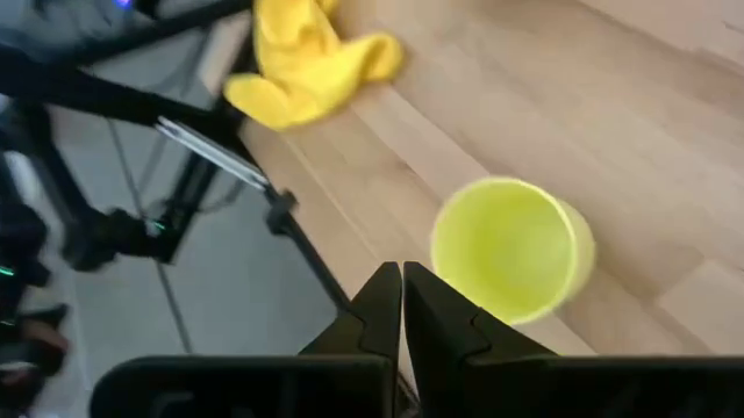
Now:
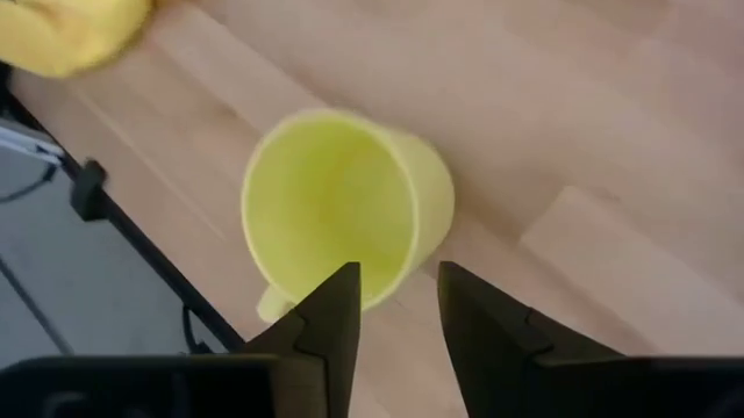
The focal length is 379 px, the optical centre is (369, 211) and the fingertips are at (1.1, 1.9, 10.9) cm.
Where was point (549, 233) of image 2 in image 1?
[686, 299]
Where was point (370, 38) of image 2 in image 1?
[532, 124]
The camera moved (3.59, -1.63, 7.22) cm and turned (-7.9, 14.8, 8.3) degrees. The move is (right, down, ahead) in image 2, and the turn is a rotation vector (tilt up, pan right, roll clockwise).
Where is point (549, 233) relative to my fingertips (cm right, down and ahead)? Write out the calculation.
Same point in image 1: (686, 299)
Lens distortion: small
With the camera's turn undone = (686, 299) rotated by (7.9, -14.8, -8.3) degrees = (548, 204)
Parallax in y = 204 − 233 = -29 px
Pixels from centre = 204 − 211 = -7 px
Depth = (focal length × move down − pixels from centre × move ahead) / parallax = (379 × (-1.63) − (-7) × 7.22) / (-29) = (-617.77 − (-50.54)) / (-29) = -567.23 / (-29) = 19.6 cm
Right of the camera = (x − centre x) × depth / focal length = (549 − 369) × 19.6 / 379 = 9.3 cm
Down from the camera = (y − centre y) × depth / focal length = (233 − 211) × 19.6 / 379 = 1.1 cm
From the fingertips = (right, down, depth) − fingertips = (9.3, 1.1, 19.6) − (1.1, 1.9, 10.9) = (8.2, -0.8, 8.7) cm
Between the fingers? no
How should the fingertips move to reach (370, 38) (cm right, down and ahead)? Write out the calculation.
Same point in image 1: (532, 124)
Lens distortion: small
With the camera's turn undone = (532, 124) rotated by (7.9, -14.8, -8.3) degrees = (413, 59)
Parallax in x = 413 − 370 = 43 px
Pixels from centre = 413 − 369 = 44 px
Depth = (focal length × move right − pixels from centre × move ahead) / parallax = (379 × 3.59 − 44 × 7.22) / 43 = (1360.61 − 317.68) / 43 = 1042.93 / 43 = 24.3 cm
Right of the camera = (x − centre x) × depth / focal length = (370 − 369) × 24.3 / 379 = 0.1 cm
Down from the camera = (y − centre y) × depth / focal length = (38 − 211) × 24.3 / 379 = -11.1 cm
From the fingertips = (right, down, depth) − fingertips = (0.1, -11.1, 24.3) − (1.1, 1.9, 10.9) = (-1.0, -13.0, 13.4) cm
Between the fingers? no
